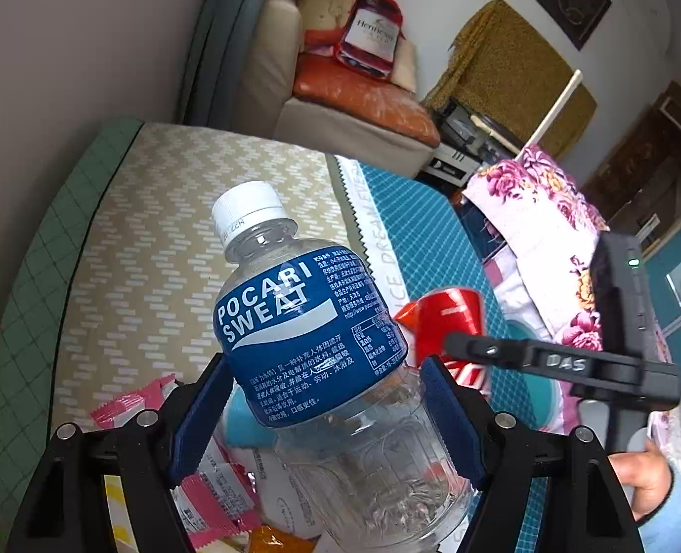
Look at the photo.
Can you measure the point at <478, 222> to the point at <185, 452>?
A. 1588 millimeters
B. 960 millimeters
B
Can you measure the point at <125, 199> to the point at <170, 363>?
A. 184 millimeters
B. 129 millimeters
A
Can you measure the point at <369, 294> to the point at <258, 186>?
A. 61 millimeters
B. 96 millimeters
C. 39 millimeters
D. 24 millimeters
A
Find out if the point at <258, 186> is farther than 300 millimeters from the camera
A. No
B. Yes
A
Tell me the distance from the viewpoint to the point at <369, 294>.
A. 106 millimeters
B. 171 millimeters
A
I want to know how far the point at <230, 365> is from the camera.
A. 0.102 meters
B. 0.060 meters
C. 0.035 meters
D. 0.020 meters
A
